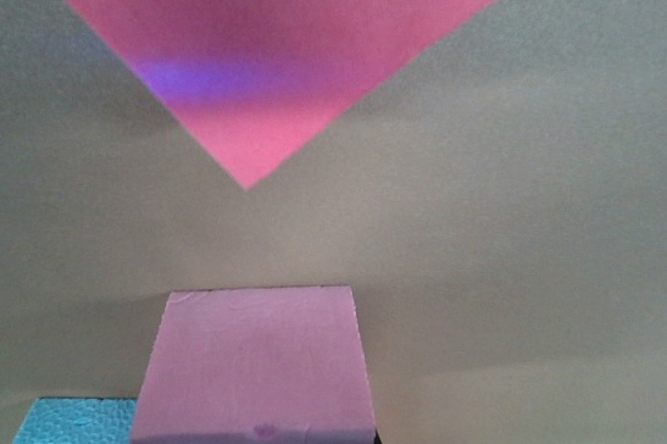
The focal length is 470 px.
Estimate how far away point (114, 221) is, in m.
0.150
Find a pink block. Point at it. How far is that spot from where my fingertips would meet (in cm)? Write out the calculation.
Where the fingertips would meet: at (264, 426), depth ~ 16.4 cm
Pink block: at (256, 395), depth ~ 12.2 cm
Ahead = object depth - fingertip depth = 12.2 - 16.4 = -4.2 cm
Right of the fingertips ~ 0.1 cm
Down from the fingertips ~ -2.3 cm
Distance = sqrt(ahead**2 + right**2 + down**2) = sqrt((-4.2)**2 + 0.1**2 + (-2.3)**2) = 4.8 cm
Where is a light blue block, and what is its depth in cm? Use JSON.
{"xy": [66, 434], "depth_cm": 17.5}
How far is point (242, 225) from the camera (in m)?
0.152
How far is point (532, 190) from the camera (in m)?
0.148
